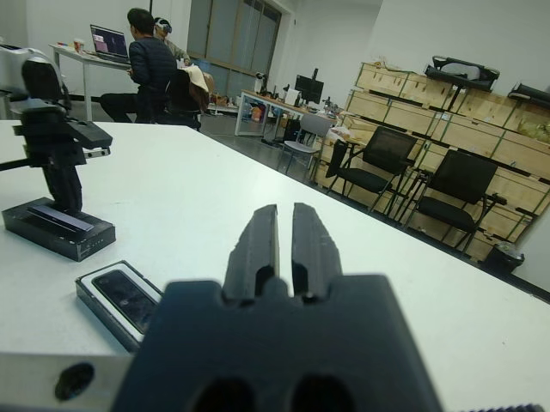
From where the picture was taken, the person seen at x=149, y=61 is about 1.87 m away.
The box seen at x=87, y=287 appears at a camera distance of 0.24 m.
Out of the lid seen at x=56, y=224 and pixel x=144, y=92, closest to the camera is the lid seen at x=56, y=224.
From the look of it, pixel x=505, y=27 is 2.30 m from the camera.
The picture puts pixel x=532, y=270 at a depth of 2.13 m.
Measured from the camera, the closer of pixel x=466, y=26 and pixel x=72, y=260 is pixel x=72, y=260.
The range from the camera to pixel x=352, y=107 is 3.19 m.
